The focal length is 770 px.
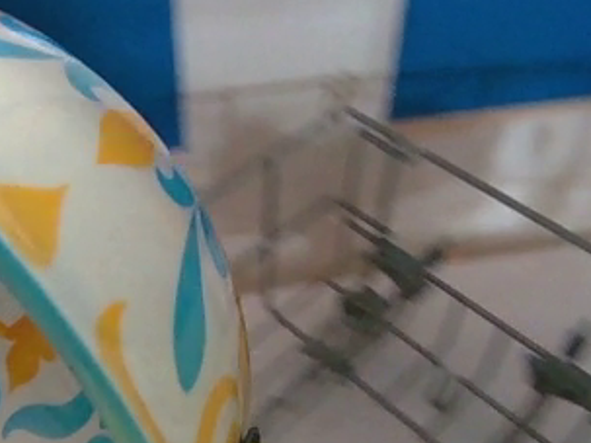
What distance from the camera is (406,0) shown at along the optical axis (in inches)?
16.90

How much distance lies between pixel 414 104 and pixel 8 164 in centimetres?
43.5

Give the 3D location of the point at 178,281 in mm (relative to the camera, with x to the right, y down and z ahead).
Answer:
(-12, 6, 80)

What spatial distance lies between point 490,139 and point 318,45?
5.79 inches

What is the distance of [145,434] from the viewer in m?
0.07

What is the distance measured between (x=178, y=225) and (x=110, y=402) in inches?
1.04

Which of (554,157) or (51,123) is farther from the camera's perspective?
(554,157)

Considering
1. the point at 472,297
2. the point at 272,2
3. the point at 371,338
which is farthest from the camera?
the point at 472,297

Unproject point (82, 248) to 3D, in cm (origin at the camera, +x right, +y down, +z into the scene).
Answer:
(-1.9, 0.2, 6.6)

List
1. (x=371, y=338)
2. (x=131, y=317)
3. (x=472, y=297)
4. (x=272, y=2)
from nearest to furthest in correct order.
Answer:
1. (x=131, y=317)
2. (x=272, y=2)
3. (x=371, y=338)
4. (x=472, y=297)

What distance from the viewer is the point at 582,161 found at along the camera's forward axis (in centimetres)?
55.2

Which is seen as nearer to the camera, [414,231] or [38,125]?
[38,125]

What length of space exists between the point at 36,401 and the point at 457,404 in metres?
0.35

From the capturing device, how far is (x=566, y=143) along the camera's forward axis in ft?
1.76

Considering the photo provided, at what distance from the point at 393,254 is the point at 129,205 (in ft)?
1.30

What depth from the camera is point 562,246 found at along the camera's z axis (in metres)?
0.59

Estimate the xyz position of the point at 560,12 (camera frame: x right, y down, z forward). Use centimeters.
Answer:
(15.0, -11.9, 46.0)

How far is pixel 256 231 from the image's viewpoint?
52.4 centimetres

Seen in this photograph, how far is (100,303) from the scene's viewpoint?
65 mm

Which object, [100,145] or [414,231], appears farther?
[414,231]

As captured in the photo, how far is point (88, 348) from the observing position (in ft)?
0.20

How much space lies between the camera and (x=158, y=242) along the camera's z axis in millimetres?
79

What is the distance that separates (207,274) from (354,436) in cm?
37.3
